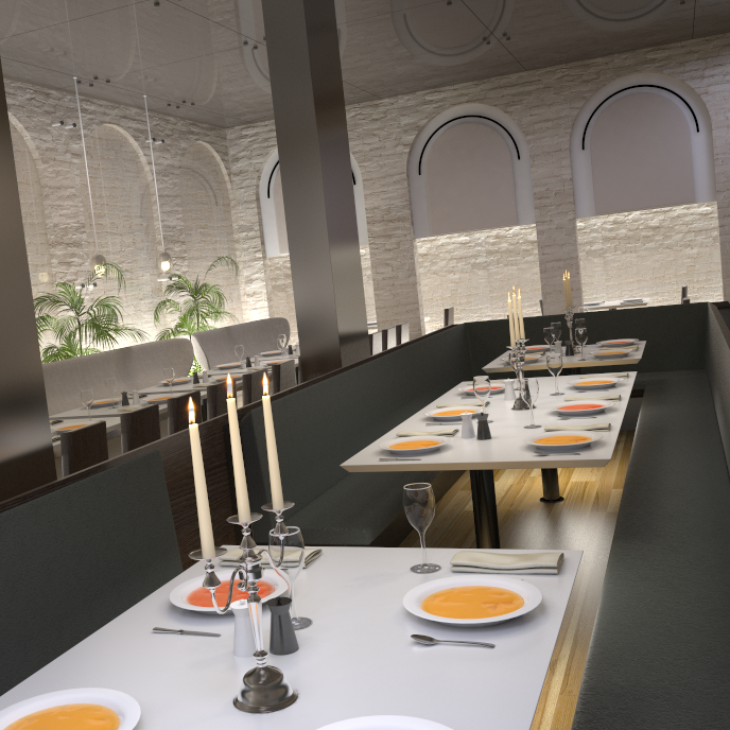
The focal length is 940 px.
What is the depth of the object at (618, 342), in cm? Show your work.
Edges: (597, 343), (638, 341)
Physical span ≈ 32.5 cm
Span in pixels = √((638 − 597)² + (343 − 341)²) = 41 px
Distance = focal length × physical span ÷ span in pixels = 940 × 32.5 ÷ 41 = 745.1 cm
